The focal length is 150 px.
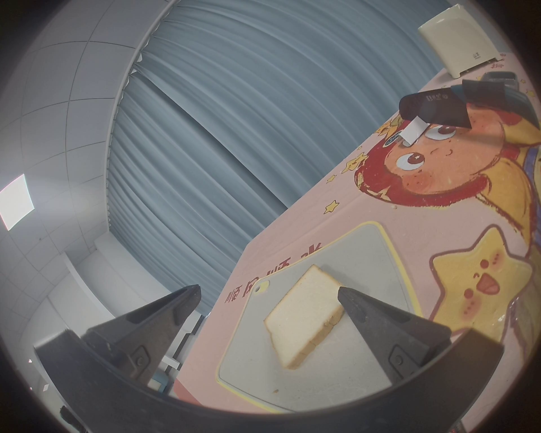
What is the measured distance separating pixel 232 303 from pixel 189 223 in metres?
1.34

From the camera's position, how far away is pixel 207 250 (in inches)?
60.37

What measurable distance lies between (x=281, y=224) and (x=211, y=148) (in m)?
0.87

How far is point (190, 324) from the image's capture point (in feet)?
7.95

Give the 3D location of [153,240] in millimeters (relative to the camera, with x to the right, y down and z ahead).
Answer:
(-1711, 361, 1776)

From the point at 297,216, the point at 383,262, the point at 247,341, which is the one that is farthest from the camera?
the point at 297,216

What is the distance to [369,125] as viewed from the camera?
0.71 m

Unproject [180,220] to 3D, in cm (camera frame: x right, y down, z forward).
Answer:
(-96.9, 4.7, 142.9)

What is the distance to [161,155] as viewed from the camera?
1.11 metres

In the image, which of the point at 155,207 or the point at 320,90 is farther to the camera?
the point at 155,207

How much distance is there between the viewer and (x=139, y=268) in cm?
232.8

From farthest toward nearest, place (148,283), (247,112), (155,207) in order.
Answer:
1. (148,283)
2. (155,207)
3. (247,112)

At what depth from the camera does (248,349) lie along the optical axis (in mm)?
153

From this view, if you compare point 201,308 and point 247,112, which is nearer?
point 247,112

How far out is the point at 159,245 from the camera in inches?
70.03

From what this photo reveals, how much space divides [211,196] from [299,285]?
1.19 meters

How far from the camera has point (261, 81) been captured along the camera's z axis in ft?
2.41

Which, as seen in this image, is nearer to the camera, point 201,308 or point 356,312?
point 356,312

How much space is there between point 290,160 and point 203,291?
2236 millimetres

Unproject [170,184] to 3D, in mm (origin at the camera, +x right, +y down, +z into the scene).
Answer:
(-969, -305, 1233)

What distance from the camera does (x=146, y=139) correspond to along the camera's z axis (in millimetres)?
1060

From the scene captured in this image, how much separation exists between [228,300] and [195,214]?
3.914 feet

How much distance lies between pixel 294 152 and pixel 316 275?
933mm
